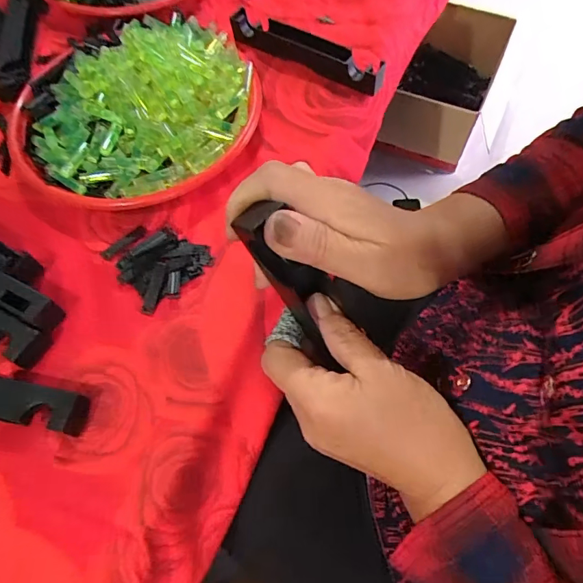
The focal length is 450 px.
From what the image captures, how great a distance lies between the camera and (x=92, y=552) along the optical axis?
31.7 cm

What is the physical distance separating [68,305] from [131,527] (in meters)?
0.190

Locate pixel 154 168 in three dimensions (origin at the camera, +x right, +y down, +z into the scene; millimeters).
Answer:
(-130, -117, 425)

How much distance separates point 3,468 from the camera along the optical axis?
344 millimetres

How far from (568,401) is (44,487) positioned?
0.350 metres

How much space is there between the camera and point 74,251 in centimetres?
42.3

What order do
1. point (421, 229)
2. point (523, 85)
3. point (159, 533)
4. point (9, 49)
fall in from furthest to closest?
point (523, 85), point (9, 49), point (159, 533), point (421, 229)

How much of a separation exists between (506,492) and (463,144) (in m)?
0.961

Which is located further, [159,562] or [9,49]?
[9,49]

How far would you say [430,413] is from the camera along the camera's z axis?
0.237 m

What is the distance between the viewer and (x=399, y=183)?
1069 millimetres

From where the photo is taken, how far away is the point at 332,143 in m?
0.476

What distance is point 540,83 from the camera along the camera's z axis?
1.087 m

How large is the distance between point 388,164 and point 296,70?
559 millimetres

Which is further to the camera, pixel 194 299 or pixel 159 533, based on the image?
pixel 194 299

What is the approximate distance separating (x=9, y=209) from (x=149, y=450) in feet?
0.940

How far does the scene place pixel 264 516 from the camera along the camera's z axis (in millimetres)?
426

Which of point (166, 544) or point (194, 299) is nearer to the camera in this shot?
point (166, 544)

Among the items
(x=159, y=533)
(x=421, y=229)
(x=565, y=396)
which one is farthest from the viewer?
(x=159, y=533)

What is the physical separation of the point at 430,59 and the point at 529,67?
240 mm

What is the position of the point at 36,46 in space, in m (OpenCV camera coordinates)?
(-0.320, -0.308, 0.564)

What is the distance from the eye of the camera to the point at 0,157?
0.471m

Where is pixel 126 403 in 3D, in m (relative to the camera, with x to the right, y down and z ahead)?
(-0.131, 0.089, 0.359)
